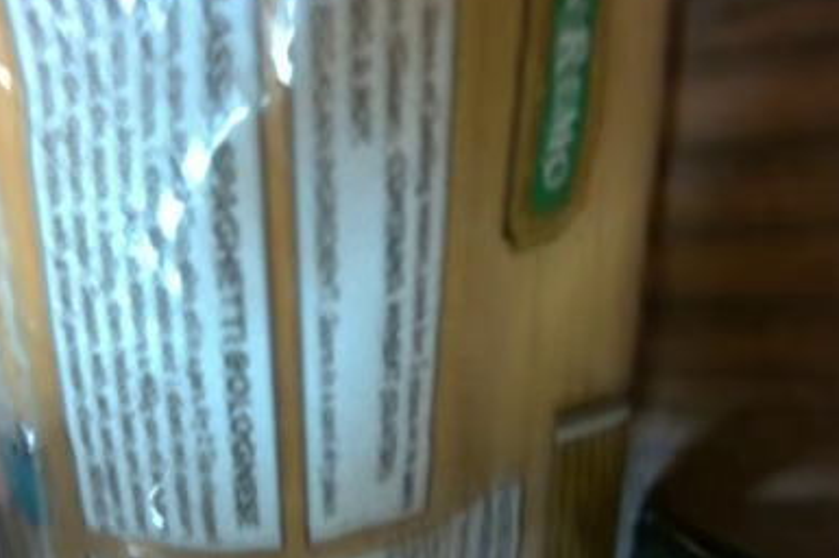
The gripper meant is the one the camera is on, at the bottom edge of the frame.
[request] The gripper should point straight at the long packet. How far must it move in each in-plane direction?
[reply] 3 mm left, 61 mm up.
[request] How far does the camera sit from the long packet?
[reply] 52 mm.
